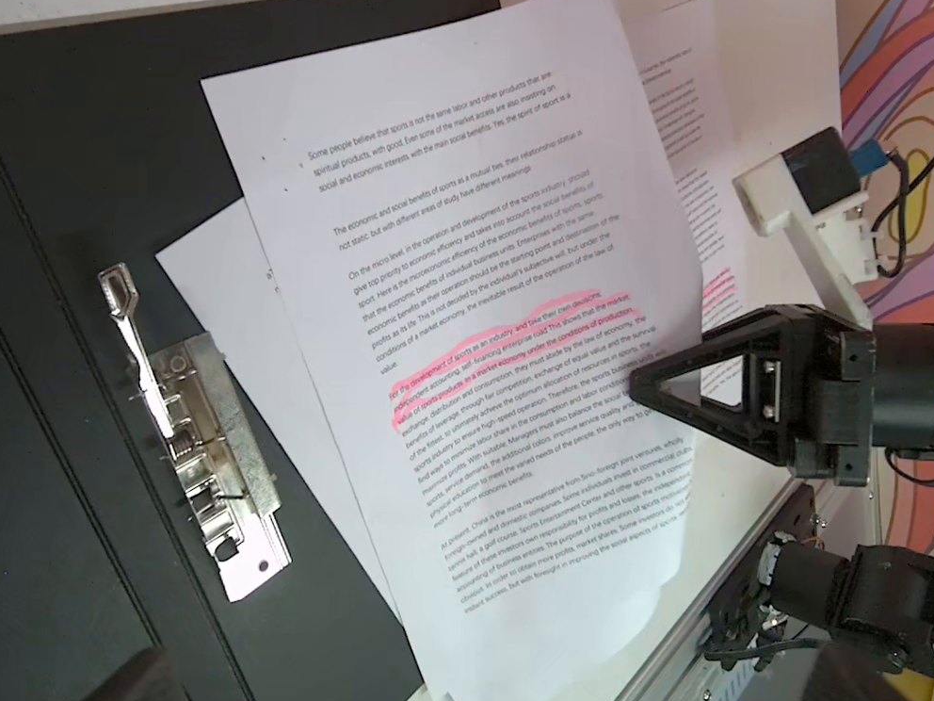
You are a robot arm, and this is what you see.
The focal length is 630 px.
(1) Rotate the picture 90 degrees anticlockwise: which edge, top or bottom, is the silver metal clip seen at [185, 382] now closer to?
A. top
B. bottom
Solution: B
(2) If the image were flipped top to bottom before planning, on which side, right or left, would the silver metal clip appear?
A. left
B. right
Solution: A
